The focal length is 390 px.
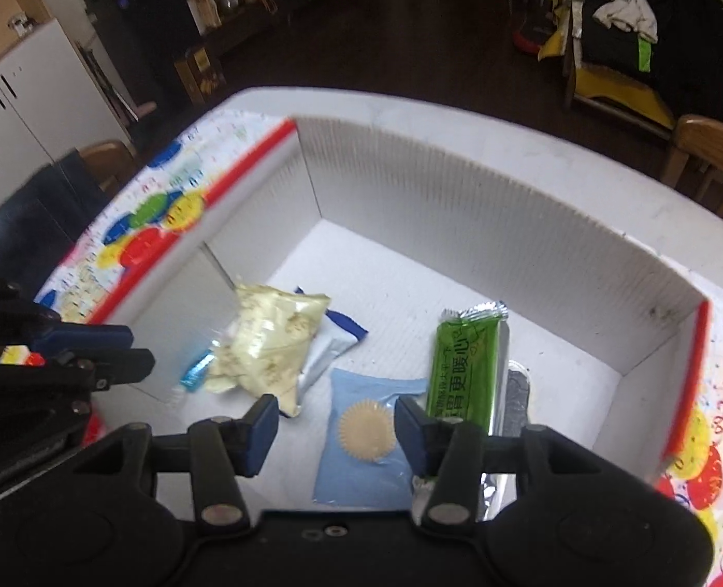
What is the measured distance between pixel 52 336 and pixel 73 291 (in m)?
0.28

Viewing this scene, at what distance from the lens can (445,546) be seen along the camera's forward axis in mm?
49

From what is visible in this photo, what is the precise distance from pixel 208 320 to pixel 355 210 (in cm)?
13.7

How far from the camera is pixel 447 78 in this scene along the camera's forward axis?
171.1 cm

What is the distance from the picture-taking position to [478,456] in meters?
0.08

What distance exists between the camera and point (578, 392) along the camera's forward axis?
0.23 m

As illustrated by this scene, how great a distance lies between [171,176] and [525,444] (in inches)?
17.82

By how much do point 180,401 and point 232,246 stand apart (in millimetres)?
122

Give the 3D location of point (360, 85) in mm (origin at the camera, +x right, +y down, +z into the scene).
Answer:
(7, -1059, 1758)

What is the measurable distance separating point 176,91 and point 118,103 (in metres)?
0.36

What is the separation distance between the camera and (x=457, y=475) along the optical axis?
69mm

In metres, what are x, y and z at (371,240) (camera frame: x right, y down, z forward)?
(0.008, -0.043, 0.310)

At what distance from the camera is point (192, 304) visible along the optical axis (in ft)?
0.78

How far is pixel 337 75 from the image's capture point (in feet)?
6.07

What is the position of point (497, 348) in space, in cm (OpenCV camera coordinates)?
(7.9, 3.1, 21.3)

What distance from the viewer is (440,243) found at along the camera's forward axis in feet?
0.85

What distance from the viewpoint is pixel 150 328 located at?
0.701 feet

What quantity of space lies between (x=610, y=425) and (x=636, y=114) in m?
1.81

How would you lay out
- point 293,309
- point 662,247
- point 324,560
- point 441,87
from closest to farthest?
point 324,560
point 293,309
point 662,247
point 441,87

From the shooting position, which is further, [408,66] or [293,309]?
[408,66]

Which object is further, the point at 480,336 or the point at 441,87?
the point at 441,87

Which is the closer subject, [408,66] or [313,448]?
[313,448]

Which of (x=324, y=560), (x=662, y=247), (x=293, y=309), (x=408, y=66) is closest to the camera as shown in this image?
(x=324, y=560)
